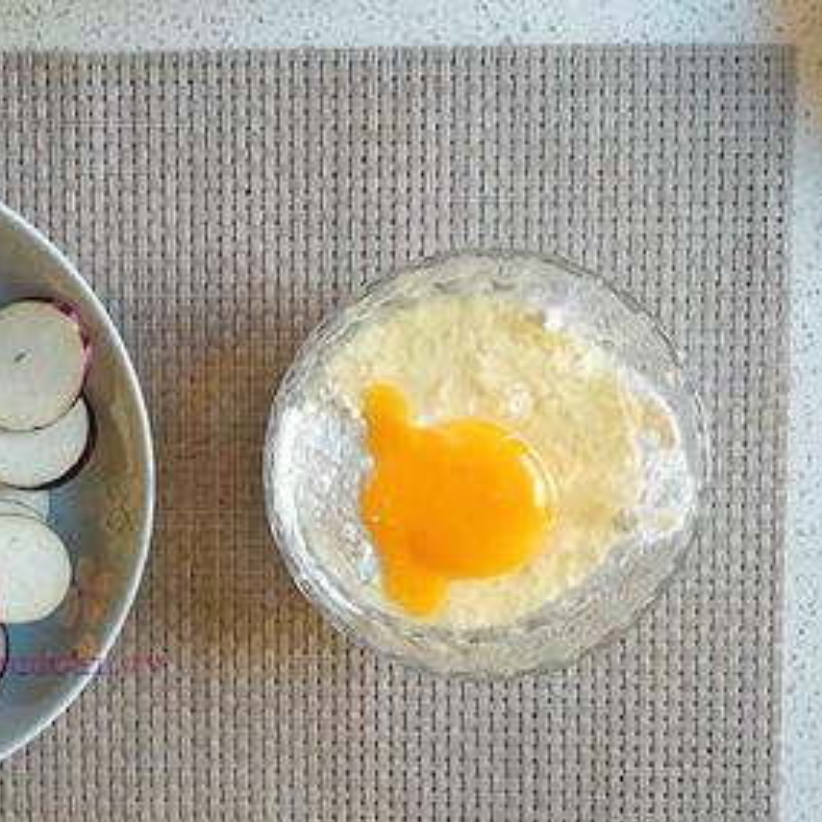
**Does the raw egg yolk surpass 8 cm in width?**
No

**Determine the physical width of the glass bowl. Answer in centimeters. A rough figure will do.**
14

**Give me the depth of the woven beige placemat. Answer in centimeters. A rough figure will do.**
74

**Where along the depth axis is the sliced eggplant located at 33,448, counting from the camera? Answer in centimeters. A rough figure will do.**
72

